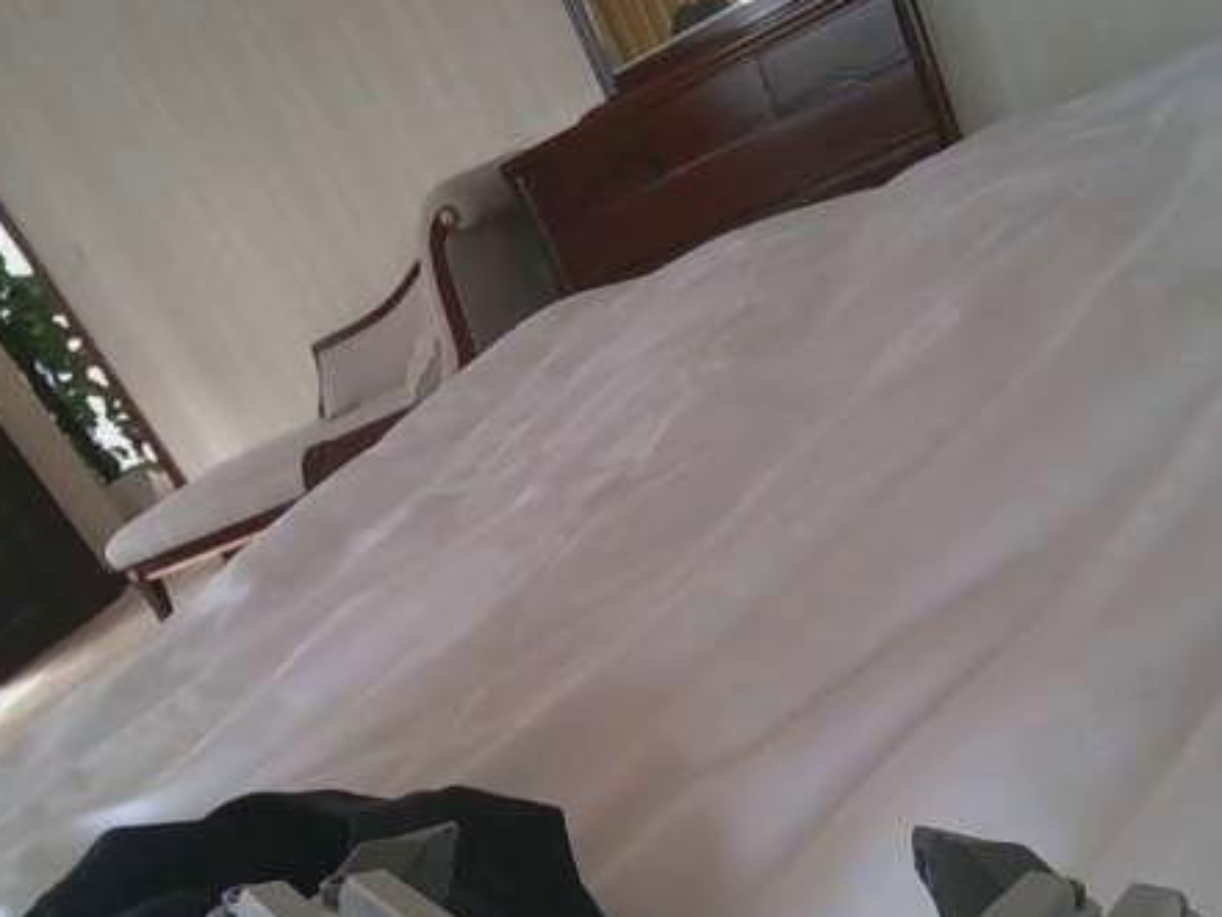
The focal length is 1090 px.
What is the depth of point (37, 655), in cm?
459.8
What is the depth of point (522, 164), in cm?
300.4
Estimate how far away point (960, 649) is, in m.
0.378
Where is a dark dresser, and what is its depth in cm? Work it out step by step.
Pixel: (818, 98)
Edges: (543, 234), (929, 46)
Apparent size = √((929 − 543)² + (234 − 46)²) = 429 px
Actual size ≈ 112.0 cm
Distance = focal length × actual size / apparent size = 1090 × 112.0 / 429 = 284.6 cm
